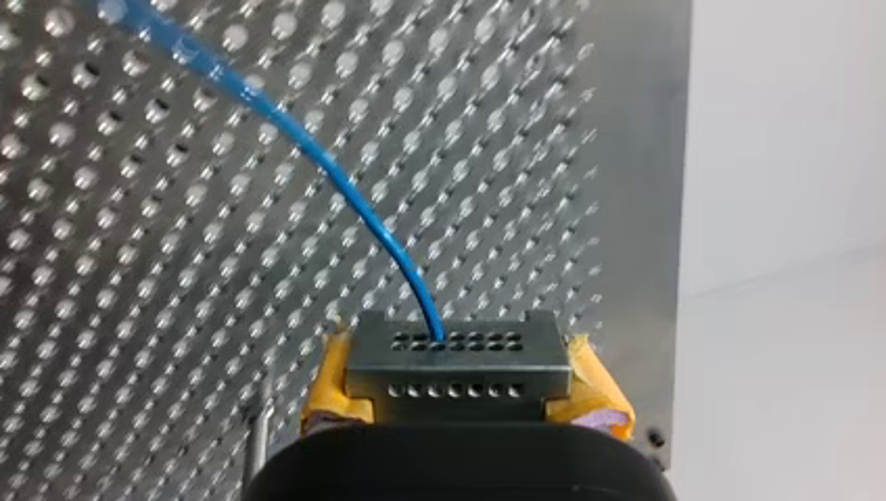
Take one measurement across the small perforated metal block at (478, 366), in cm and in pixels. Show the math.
True size ≈ 4.0 cm
Edges: (347, 366), (569, 366)
Apparent size = 569 - 347 = 222 px
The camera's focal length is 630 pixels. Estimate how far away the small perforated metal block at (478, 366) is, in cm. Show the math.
Distance from the camera = focal length * true size / apparent size = 630 * 4.0 / 222 = 11.4 cm
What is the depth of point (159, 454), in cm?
36.9
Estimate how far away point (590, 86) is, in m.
0.29
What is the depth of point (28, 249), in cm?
28.6
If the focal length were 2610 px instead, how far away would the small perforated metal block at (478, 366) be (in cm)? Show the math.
Distance from the camera = focal length * true size / apparent size = 2610 * 4.0 / 222 = 47.0 cm
